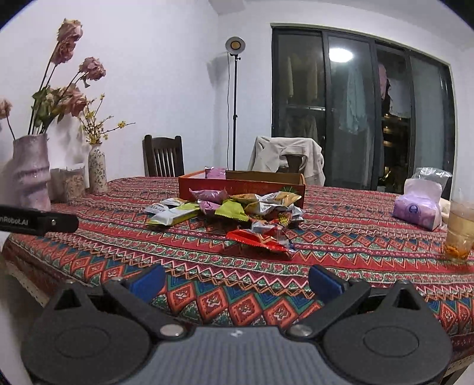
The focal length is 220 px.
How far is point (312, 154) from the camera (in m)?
1.436
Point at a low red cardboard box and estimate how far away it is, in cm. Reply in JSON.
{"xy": [239, 182], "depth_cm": 52.9}
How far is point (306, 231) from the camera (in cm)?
41.0
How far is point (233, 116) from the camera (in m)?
2.105
